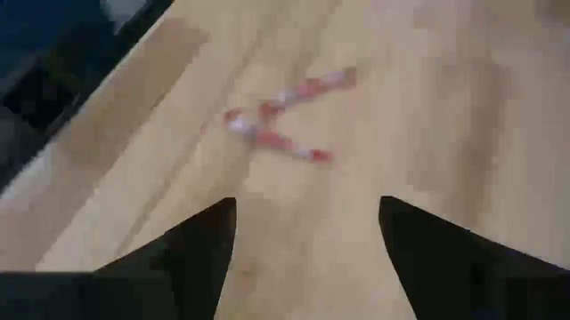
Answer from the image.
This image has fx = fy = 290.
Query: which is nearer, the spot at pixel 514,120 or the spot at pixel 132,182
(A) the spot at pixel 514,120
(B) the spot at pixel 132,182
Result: (B) the spot at pixel 132,182
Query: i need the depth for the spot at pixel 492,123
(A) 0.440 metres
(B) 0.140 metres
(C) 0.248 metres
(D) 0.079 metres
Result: (C) 0.248 metres
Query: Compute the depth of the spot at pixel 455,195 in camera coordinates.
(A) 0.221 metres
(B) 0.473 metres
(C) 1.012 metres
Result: (A) 0.221 metres
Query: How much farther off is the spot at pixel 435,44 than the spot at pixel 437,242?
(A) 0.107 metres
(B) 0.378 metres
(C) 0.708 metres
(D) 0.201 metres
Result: (D) 0.201 metres
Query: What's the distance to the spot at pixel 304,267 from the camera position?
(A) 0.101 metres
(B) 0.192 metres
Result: (B) 0.192 metres
